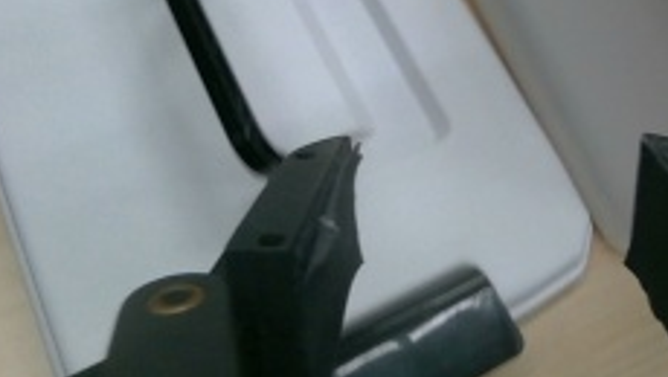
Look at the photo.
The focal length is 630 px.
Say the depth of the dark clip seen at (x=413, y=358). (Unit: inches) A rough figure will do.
7 inches.
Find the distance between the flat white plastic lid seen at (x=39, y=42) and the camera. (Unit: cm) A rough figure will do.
25 centimetres.
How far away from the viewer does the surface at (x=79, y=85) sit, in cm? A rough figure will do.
25 centimetres.
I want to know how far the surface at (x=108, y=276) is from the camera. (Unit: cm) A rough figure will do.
22 centimetres.
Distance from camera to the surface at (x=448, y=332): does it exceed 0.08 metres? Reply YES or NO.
YES.
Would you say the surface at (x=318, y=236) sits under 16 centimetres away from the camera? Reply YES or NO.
YES.
